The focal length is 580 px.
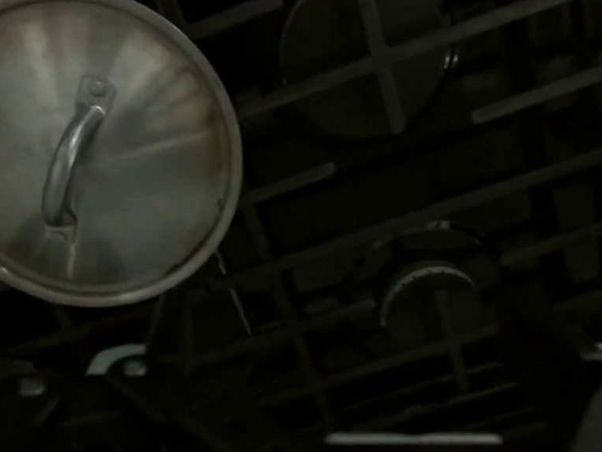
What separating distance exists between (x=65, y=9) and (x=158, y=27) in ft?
0.171

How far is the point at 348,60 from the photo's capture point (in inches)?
14.52

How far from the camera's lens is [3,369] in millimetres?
355

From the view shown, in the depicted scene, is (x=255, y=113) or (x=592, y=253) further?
(x=592, y=253)

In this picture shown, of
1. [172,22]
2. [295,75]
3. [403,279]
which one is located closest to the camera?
[172,22]

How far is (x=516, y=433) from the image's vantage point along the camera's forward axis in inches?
18.64

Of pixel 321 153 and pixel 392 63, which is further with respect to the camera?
pixel 321 153

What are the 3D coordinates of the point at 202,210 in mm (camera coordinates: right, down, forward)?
(-62, -10, 357)

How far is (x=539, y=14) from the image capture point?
0.381m

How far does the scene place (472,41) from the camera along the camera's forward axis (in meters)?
0.382

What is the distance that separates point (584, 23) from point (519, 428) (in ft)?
0.981

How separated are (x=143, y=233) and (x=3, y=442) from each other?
0.919 feet

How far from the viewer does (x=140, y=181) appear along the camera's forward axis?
0.348 metres

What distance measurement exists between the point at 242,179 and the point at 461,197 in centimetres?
14.6

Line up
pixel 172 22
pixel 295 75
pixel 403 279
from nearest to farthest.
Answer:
pixel 172 22
pixel 295 75
pixel 403 279

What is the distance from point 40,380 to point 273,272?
0.287 meters

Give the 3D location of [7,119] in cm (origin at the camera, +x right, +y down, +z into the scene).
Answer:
(-17.3, -6.3, 32.5)

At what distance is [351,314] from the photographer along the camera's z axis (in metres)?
0.425

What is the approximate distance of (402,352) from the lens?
430 mm

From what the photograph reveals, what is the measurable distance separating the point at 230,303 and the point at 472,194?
0.178m

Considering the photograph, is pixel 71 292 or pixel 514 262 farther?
pixel 514 262

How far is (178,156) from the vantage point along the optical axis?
0.344 meters

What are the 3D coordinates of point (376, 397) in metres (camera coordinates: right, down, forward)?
(0.057, 0.131, 0.447)
